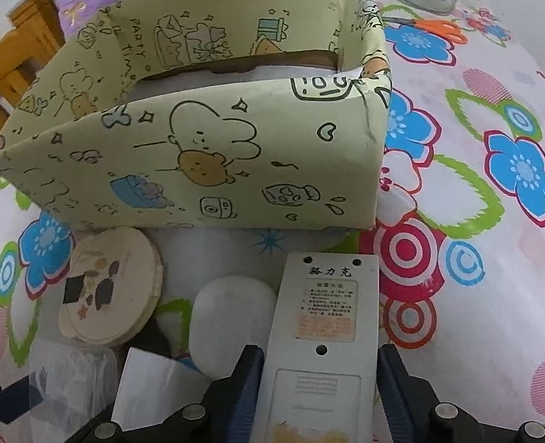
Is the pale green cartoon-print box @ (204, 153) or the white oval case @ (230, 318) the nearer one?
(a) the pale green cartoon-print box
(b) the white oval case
(a)

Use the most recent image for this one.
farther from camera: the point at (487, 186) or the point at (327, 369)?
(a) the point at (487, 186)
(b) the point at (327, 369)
(a)

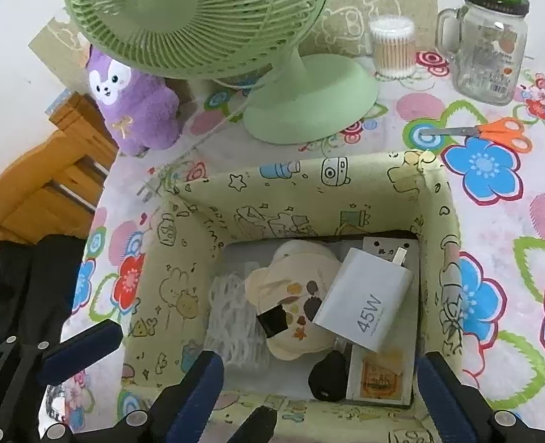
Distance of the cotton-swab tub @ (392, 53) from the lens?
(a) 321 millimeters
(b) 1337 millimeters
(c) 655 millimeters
(a)

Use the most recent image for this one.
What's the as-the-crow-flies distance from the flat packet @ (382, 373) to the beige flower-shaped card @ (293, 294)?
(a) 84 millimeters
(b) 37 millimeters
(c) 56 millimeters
(a)

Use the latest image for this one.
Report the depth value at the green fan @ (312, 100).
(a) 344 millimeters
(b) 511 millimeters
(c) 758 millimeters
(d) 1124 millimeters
(a)

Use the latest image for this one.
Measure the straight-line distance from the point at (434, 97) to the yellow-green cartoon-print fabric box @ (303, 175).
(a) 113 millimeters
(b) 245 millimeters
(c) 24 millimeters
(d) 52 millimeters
(b)

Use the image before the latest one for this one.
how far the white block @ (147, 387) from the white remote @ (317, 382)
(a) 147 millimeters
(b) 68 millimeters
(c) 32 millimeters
(b)

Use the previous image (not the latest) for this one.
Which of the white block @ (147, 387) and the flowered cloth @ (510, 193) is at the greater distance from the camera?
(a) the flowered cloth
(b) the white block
(a)

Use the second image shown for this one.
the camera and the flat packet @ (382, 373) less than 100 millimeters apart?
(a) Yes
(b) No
(b)

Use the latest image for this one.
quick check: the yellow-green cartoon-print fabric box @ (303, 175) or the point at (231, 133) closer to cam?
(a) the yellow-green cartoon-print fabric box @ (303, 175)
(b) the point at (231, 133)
(a)

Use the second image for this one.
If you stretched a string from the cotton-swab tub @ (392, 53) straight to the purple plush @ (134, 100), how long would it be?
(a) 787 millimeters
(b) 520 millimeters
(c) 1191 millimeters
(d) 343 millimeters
(d)

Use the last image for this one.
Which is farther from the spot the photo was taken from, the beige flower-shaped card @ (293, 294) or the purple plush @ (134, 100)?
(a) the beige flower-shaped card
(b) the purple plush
(b)

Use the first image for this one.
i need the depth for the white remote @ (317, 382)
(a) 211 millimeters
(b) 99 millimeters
(b)

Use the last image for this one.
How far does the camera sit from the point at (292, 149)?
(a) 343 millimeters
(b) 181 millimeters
(a)

